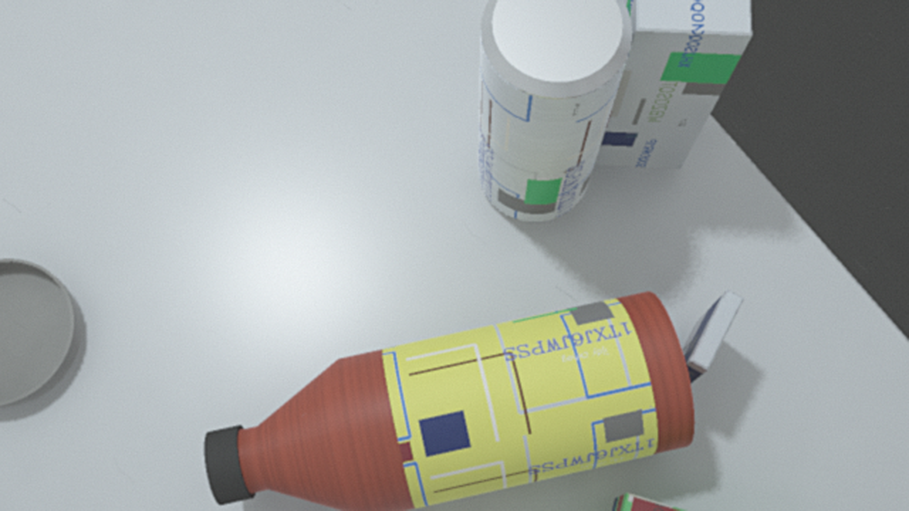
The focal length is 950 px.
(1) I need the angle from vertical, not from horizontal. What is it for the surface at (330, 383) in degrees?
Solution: 43 deg
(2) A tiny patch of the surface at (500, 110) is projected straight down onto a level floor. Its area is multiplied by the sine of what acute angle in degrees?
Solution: 0 deg
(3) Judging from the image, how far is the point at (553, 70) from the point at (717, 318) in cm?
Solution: 12.4 cm
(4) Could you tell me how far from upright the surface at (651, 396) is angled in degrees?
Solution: 65 deg
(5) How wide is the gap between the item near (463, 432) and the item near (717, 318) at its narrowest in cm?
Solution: 0.4 cm
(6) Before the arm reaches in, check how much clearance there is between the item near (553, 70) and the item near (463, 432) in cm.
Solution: 5.0 cm
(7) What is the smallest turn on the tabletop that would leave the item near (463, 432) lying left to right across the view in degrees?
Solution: 12 deg
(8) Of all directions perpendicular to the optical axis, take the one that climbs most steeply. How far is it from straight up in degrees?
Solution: 72 deg
